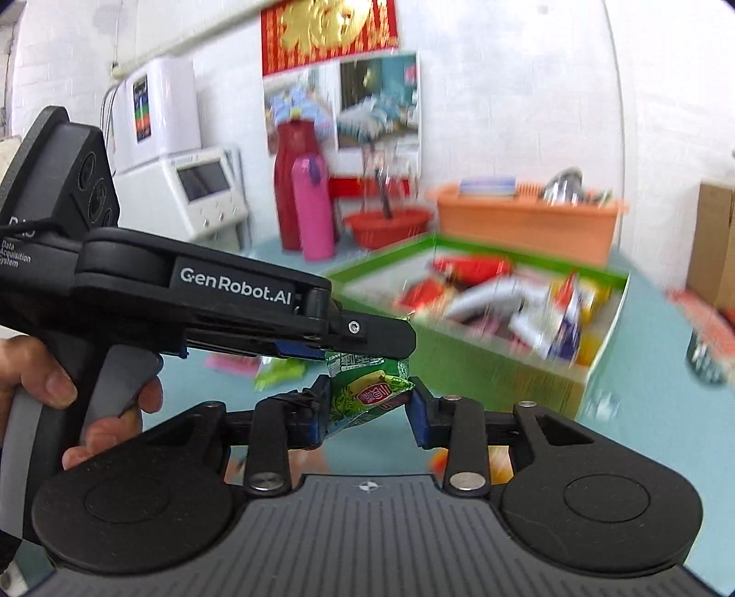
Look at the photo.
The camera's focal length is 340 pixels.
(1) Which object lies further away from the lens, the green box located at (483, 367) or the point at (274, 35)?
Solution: That would be the point at (274, 35).
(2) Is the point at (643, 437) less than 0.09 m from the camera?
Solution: no
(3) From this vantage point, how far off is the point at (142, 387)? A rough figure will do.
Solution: 0.11 m, roughly.
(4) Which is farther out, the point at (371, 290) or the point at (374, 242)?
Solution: The point at (374, 242) is further.
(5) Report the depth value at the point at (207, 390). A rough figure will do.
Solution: Approximately 0.30 m.
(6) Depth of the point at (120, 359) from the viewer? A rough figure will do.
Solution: That's 0.10 m.
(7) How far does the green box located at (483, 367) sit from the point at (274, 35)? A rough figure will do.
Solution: Approximately 0.90 m.
